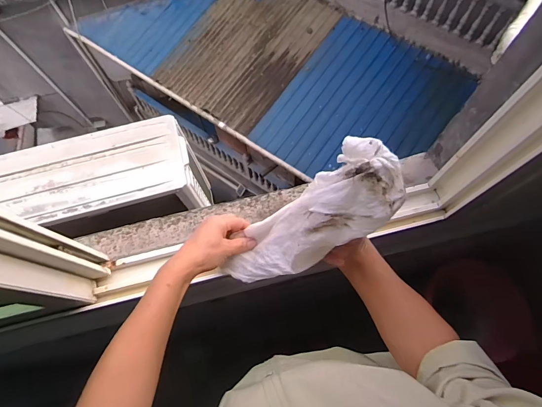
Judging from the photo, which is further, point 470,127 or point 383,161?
point 470,127

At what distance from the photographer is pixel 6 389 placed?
3.483 feet

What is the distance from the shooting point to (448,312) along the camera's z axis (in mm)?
1051

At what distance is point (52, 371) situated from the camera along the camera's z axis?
46.18 inches

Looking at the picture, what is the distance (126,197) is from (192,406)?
1.975 ft

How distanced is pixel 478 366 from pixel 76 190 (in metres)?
1.003

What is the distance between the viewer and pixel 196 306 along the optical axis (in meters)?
0.539

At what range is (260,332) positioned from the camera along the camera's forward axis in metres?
0.553

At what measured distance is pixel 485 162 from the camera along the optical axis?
0.506m

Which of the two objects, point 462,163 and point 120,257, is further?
point 120,257

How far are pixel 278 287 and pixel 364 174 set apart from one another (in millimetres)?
335

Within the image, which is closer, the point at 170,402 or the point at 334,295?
the point at 170,402

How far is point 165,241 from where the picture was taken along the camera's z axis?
2.160 ft

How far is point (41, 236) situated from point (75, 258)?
7.3cm

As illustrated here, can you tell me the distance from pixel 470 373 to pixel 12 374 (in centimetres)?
135.7

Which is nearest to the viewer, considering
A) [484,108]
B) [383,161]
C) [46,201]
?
[383,161]

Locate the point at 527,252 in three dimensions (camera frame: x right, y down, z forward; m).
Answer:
(0.814, 0.156, 1.035)

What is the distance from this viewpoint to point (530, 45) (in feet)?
1.382

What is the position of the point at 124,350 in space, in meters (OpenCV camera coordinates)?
(-0.154, 0.156, 0.344)

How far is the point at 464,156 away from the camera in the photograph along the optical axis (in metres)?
0.530

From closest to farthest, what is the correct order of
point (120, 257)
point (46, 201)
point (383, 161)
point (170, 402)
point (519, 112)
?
1. point (383, 161)
2. point (519, 112)
3. point (170, 402)
4. point (120, 257)
5. point (46, 201)

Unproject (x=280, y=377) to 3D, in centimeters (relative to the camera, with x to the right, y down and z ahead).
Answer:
(0.9, 16.2, 30.4)

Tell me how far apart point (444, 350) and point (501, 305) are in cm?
82.2
